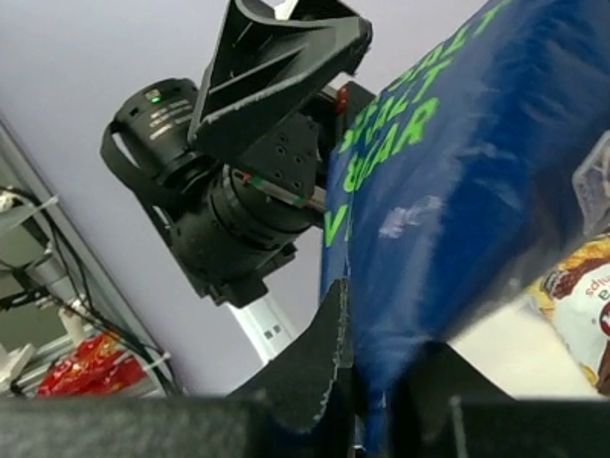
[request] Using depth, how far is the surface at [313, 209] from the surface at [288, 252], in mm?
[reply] 135 millimeters.
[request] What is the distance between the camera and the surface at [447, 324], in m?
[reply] 0.097 meters.
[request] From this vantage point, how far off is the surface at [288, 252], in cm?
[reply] 42.3 centimeters.
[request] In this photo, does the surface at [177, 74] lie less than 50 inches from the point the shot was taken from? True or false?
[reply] True.
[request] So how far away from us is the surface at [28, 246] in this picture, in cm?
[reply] 84.5 centimeters.
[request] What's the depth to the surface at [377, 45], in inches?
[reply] 29.9 inches.
